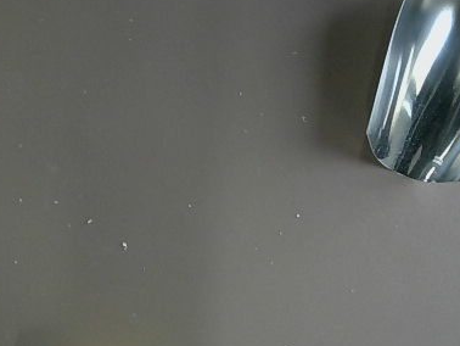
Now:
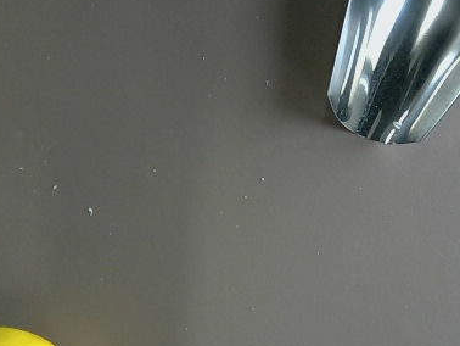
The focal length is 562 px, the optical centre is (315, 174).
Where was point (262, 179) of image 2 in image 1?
[298, 215]
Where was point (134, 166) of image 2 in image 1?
[170, 201]
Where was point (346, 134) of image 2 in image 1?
[383, 171]
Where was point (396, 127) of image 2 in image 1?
[436, 164]
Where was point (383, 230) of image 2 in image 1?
[420, 268]
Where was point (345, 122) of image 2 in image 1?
[382, 159]
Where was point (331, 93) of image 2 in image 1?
[370, 131]
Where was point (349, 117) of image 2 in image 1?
[387, 154]
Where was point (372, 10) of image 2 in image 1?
[414, 47]
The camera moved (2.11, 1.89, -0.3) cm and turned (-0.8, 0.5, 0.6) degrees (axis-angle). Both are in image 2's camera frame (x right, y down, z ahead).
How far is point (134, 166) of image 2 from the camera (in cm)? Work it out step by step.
Match in image 1: (170, 201)
Lens distortion: small
With the camera's turn undone = (170, 201) rotated by (0.8, -0.5, -0.6) degrees = (165, 195)
Parallax in x = 165 - 134 = 31 px
Pixels from centre = 165 - 315 = -150 px
Depth = (focal length * move right - pixels from centre * move ahead) / parallax = (562 * 2.11 - (-150) * (-0.3)) / 31 = (1185.82 - 45) / 31 = 1140.82 / 31 = 36.8 cm
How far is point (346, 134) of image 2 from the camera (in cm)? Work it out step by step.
Match in image 1: (383, 171)
Lens distortion: small
With the camera's turn undone = (383, 171) rotated by (0.8, -0.5, -0.6) degrees = (378, 162)
Parallax in x = 378 - 346 = 32 px
Pixels from centre = 378 - 315 = 63 px
Depth = (focal length * move right - pixels from centre * move ahead) / parallax = (562 * 2.11 - 63 * (-0.3)) / 32 = (1185.82 - (-18.9)) / 32 = 1204.72 / 32 = 37.6 cm
